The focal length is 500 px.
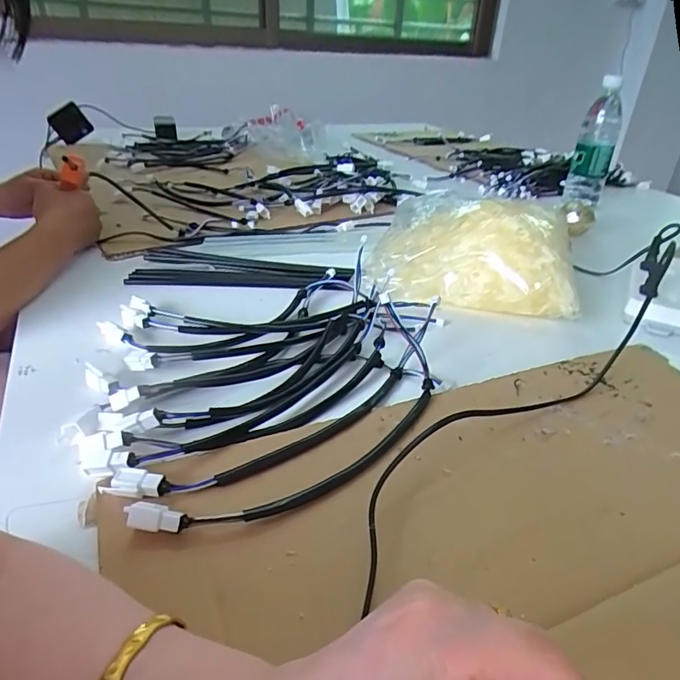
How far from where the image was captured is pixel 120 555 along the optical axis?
0.946ft

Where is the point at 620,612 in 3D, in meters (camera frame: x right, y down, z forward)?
(0.153, 0.149, 0.271)

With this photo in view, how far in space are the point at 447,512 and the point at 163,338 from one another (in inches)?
12.64

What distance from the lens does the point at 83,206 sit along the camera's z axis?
0.667m

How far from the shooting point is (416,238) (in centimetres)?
62.4

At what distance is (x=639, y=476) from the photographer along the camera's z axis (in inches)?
14.05

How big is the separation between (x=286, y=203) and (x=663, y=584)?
742mm

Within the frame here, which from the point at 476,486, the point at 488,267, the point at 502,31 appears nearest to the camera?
the point at 476,486

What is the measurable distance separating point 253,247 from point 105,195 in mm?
283

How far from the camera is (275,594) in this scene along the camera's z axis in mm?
279

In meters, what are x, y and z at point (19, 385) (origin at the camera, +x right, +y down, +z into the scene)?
(-0.278, 0.040, 0.433)

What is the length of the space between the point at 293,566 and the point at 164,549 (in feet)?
0.246

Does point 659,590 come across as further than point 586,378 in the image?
No

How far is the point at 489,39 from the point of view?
2426 millimetres

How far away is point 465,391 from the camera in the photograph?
17.06 inches

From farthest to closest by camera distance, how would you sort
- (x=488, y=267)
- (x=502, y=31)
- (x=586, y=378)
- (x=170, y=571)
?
(x=502, y=31), (x=488, y=267), (x=586, y=378), (x=170, y=571)

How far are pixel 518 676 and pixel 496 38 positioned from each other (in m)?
2.862

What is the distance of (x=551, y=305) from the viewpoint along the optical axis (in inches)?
21.59

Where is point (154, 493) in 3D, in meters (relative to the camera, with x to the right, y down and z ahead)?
(-0.117, 0.097, 0.314)

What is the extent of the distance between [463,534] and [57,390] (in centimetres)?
34.9

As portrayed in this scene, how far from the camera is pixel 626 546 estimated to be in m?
0.307

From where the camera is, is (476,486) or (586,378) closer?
(476,486)

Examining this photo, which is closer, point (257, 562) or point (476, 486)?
point (257, 562)
